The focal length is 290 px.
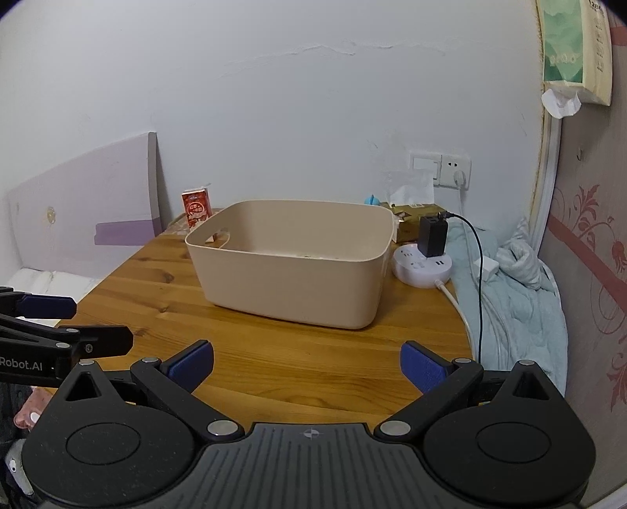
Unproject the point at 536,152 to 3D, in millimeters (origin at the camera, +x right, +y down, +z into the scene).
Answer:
(636, -347, 592)

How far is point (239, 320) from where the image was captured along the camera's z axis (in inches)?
17.04

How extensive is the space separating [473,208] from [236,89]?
75.4 cm

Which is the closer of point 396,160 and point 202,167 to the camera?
point 396,160

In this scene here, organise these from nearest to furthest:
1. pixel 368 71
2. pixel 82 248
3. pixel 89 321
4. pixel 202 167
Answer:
pixel 89 321
pixel 368 71
pixel 202 167
pixel 82 248

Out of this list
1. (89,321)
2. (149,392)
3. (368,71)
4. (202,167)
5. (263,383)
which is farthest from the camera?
(202,167)

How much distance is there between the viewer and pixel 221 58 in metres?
0.64

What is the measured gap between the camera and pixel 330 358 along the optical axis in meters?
0.36

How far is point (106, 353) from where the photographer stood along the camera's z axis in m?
0.14

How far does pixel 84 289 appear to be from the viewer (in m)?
0.99

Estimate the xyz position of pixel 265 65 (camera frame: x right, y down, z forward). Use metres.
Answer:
(-0.126, -0.569, 0.638)

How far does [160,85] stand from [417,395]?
3.430 ft

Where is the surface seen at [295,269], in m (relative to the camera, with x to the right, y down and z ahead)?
(-0.020, -0.007, 0.350)

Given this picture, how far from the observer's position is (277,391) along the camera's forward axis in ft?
1.05

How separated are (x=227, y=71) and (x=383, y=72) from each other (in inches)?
16.92

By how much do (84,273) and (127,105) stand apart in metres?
0.78

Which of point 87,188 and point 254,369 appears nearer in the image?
point 254,369

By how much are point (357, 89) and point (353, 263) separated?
0.56m

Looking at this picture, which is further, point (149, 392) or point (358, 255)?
point (358, 255)

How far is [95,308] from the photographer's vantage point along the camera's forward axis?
18.49 inches

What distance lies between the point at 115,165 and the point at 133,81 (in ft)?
1.03

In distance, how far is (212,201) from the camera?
2.949ft

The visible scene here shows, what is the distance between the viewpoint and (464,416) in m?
0.06
